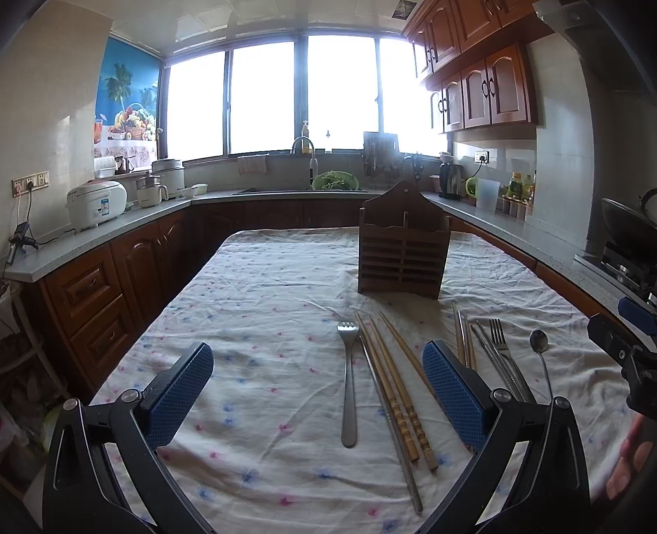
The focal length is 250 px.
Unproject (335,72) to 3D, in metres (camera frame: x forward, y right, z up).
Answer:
(1.681, 0.169, 1.689)

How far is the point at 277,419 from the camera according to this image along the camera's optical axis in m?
0.20

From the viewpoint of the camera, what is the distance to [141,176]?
4.962ft

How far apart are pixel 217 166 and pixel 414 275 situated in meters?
1.95

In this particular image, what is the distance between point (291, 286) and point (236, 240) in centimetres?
32.8

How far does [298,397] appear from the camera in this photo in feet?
0.73

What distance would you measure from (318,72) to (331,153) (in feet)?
2.63

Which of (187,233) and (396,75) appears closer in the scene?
(187,233)

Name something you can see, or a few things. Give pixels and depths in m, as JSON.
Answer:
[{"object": "counter", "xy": [147, 217], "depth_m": 1.002}]

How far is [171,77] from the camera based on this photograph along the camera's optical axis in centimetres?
163.4

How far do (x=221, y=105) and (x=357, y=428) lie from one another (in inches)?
95.80

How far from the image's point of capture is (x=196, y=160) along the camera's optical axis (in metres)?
1.92

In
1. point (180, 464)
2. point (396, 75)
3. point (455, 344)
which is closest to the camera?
point (180, 464)

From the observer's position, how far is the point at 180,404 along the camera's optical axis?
0.243 feet

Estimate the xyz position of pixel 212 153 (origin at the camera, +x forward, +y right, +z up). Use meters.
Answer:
(1.972, -0.932, 1.043)

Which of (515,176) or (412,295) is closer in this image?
(412,295)

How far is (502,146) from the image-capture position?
3.817ft

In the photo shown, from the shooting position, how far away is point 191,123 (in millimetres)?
1855
